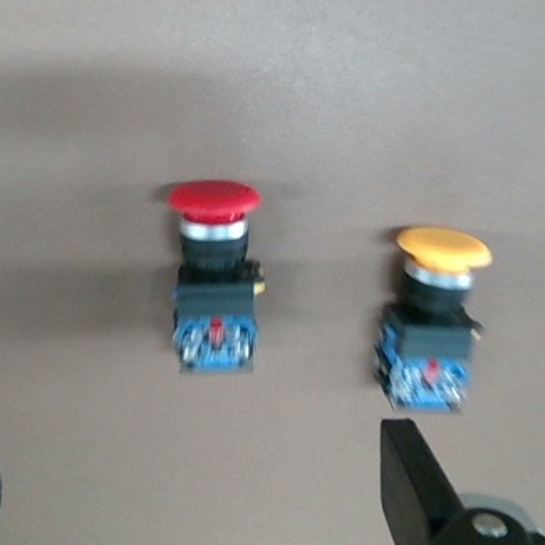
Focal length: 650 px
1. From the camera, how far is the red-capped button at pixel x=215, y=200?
Around 10.6 in.
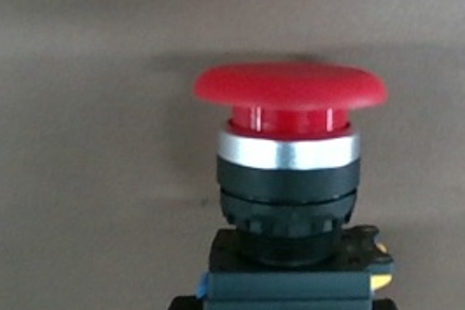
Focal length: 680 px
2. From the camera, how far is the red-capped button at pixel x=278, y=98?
Around 5.2 in.
